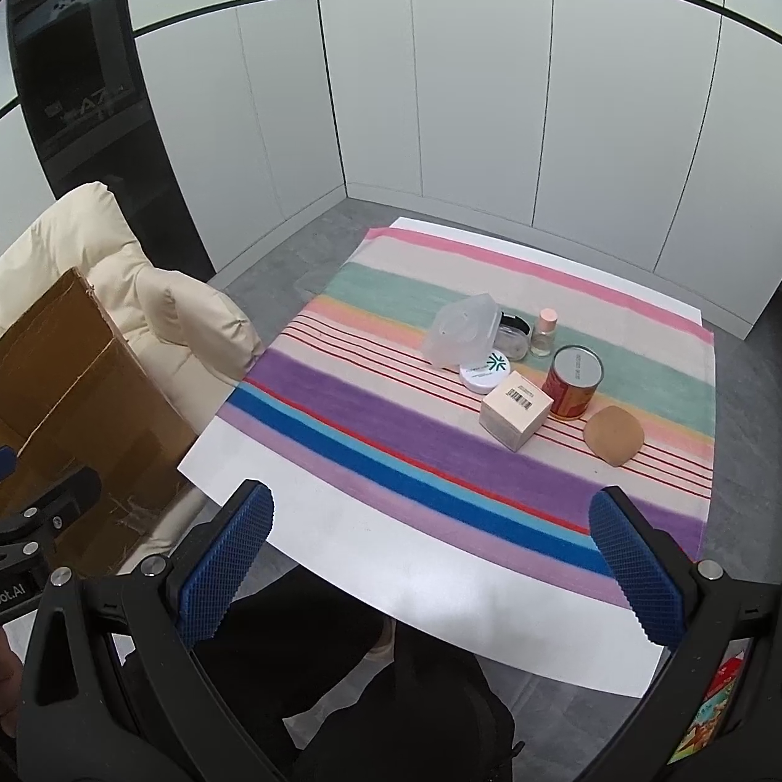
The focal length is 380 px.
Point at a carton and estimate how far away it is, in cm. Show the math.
Location: (517, 414)
Edge pixels: (492, 435), (534, 385)
Apparent size = √((534 − 492)² + (435 − 385)²) = 65 px
Real size ≈ 6.4 cm
Distance from the camera = focal length × real size / apparent size = 380 × 6.4 / 65 = 37.4 cm
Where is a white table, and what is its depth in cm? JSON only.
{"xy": [366, 544], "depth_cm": 31.8}
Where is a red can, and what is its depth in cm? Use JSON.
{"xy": [575, 383], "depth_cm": 34.3}
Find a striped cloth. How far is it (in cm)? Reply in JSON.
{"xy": [427, 445], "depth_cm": 37.6}
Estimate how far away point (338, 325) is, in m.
0.479
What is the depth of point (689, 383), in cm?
40.5
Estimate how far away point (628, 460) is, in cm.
35.2
